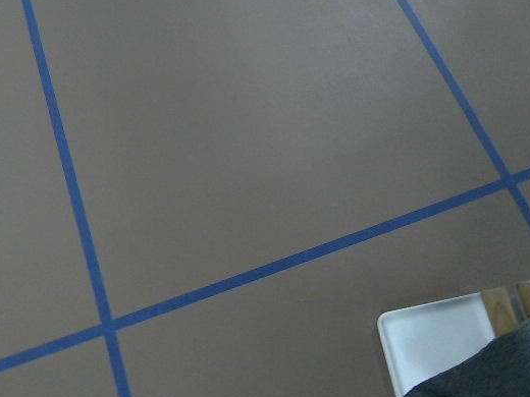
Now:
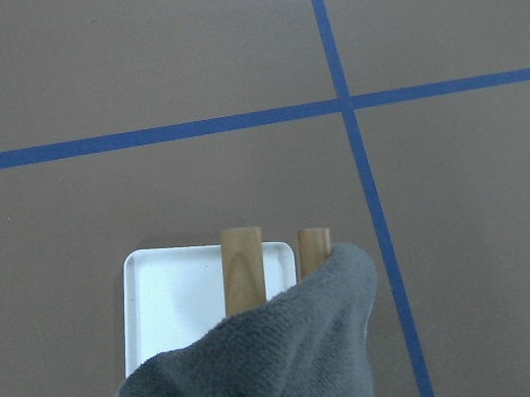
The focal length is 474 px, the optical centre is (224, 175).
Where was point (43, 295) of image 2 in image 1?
[332, 349]
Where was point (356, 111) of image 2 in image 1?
[519, 185]
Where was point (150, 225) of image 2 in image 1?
[389, 293]
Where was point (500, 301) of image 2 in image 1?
out of view
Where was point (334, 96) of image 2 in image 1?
[499, 177]
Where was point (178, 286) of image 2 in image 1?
[420, 334]
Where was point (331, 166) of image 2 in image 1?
[510, 231]
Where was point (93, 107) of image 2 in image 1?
[333, 217]
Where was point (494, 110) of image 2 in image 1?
out of view
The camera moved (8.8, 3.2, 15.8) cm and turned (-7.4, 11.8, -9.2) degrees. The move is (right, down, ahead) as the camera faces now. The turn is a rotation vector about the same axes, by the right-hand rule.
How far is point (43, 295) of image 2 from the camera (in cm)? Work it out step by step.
Match in image 1: (332, 349)
Lens distortion: small
Corrected for the turn = (332, 349) rotated by (7.4, -11.8, 9.2) degrees = (208, 286)
Disparity in x = 208 - 43 = 165 px
Pixels from centre = 208 - 224 = -16 px
Depth = (focal length * move right - pixels from centre * move ahead) / disparity = (474 * 8.8 - (-16) * 15.8) / 165 = (4171.2 - (-252.8)) / 165 = 4424 / 165 = 26.8 cm
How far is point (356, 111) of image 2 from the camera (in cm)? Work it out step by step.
Match in image 1: (519, 185)
Lens distortion: small
Corrected for the turn = (519, 185) rotated by (7.4, -11.8, 9.2) degrees = (398, 161)
Disparity in y = 161 - 111 = 50 px
Pixels from centre = 161 - 175 = -14 px
Depth = (focal length * move down - pixels from centre * move ahead) / disparity = (474 * 3.2 - (-14) * 15.8) / 50 = (1516.8 - (-221.2)) / 50 = 1738 / 50 = 34.8 cm
